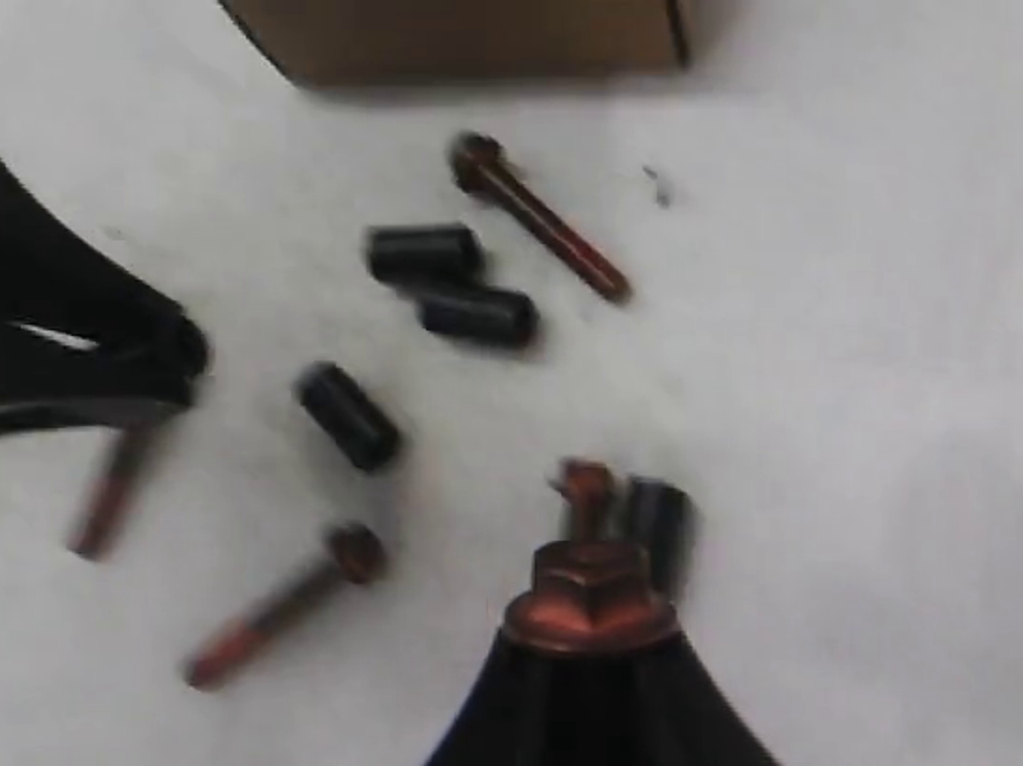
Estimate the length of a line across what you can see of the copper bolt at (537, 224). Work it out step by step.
True size ≈ 6.5 cm
Opposite edges: (454, 140), (614, 301)
Size in pixels = √((614 - 454)² + (301 - 140)²) = 227 px
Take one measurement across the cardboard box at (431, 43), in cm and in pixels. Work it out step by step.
True size ≈ 12.9 cm
Opposite edges: (254, 43), (686, 43)
Size in pixels = 686 - 254 = 432 px
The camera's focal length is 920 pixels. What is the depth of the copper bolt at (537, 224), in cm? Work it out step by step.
Depth = focal length × true size / size in pixels = 920 × 6.5 / 227 = 26.3 cm
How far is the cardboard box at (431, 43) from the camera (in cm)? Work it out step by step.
Depth = focal length × true size / size in pixels = 920 × 12.9 / 432 = 27.5 cm
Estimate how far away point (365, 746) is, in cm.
24.0
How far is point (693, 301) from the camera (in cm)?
25.4
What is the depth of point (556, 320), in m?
0.258
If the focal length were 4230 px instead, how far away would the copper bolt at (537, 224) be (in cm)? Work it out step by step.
Depth = focal length × true size / size in pixels = 4230 × 6.5 / 227 = 121.1 cm
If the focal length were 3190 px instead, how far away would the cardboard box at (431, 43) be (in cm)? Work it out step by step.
Depth = focal length × true size / size in pixels = 3190 × 12.9 / 432 = 95.3 cm
